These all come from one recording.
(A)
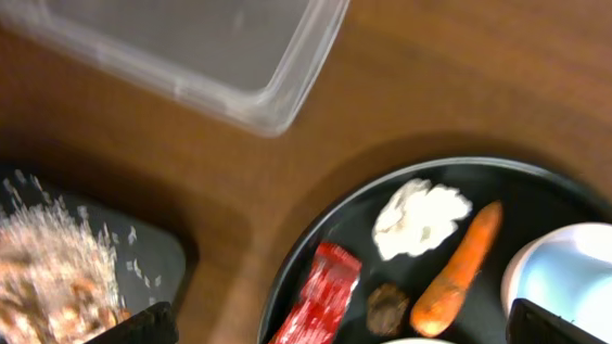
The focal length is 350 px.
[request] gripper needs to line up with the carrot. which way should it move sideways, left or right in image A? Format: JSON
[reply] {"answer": "right"}
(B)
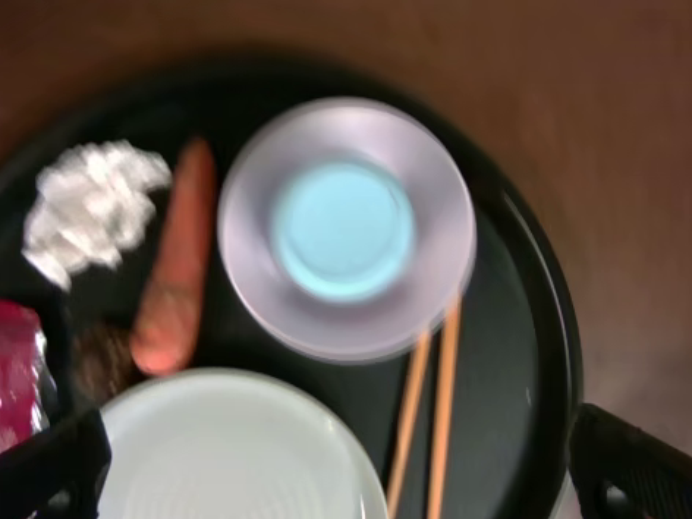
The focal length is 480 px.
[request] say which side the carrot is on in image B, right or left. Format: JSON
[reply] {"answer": "left"}
